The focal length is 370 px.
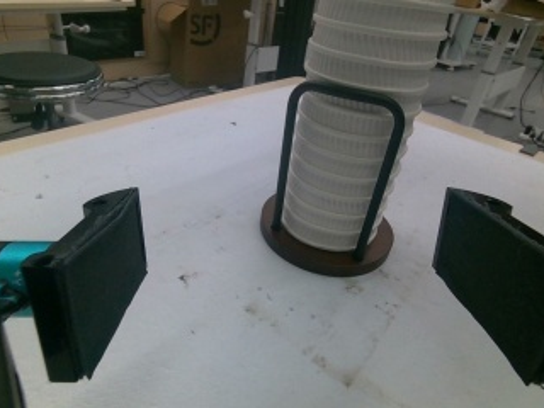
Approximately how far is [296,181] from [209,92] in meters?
2.550

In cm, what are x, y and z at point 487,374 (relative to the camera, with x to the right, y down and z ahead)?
(12.4, 9.9, 21.7)

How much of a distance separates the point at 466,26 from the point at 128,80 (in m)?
4.001

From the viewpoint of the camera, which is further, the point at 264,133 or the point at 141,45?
the point at 141,45

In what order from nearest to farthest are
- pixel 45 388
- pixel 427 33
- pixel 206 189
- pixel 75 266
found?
1. pixel 75 266
2. pixel 45 388
3. pixel 427 33
4. pixel 206 189

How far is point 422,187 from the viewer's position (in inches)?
15.92

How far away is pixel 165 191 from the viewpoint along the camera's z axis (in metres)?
0.332

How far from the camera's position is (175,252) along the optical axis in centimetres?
26.7

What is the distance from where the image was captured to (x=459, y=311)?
255 millimetres

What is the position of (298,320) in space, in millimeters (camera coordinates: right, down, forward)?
(16, 72, 230)

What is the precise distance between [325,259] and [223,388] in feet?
0.377

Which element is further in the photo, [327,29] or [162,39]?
[162,39]

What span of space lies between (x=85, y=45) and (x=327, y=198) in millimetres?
2709

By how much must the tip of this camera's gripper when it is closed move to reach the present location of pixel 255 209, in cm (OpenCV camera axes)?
(-2.0, -0.2, 21.3)

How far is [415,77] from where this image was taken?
213mm

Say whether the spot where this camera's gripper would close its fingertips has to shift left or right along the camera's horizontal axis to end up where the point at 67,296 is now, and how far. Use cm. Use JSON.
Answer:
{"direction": "left", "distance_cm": 4.1}

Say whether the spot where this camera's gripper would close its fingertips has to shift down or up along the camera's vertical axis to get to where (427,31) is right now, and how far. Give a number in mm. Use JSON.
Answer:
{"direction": "up", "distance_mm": 100}

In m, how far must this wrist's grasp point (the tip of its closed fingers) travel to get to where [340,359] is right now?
0.132

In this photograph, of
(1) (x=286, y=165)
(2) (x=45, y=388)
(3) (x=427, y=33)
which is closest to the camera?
(2) (x=45, y=388)

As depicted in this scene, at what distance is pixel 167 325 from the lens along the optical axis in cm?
21.3

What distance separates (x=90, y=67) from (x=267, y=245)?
1016 mm

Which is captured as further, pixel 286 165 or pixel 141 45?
pixel 141 45

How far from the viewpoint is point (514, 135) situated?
2.721 metres

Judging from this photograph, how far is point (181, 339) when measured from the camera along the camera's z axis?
0.208 m

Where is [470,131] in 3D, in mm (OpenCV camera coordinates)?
(314, -115, 598)

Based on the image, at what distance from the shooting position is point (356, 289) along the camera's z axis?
0.260 meters

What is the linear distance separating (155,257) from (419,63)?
20.8 cm
